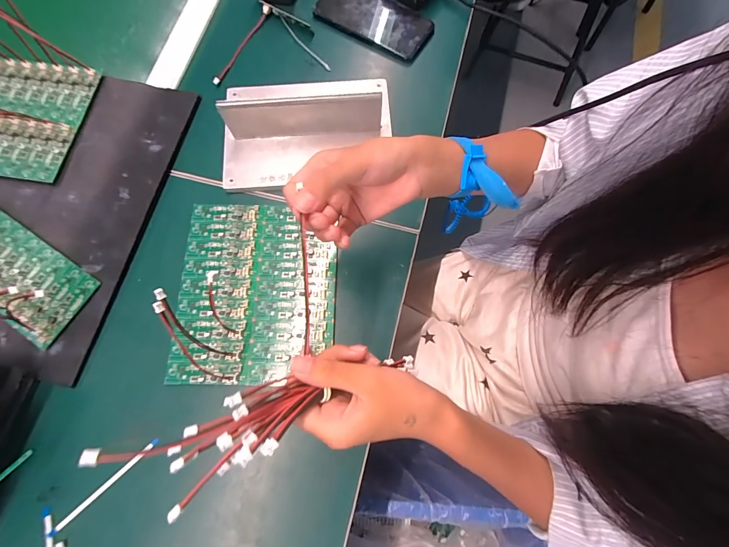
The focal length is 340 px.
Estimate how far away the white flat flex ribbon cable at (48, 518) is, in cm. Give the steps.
Opposite edges: (154, 439), (53, 546)
Physical span ≈ 14.1 cm
Span in the image = √((154 - 53)² + (546 - 439)²) = 147 px
Depth = focal length × physical span / span in the image = 340 × 14.1 / 147 = 32.6 cm
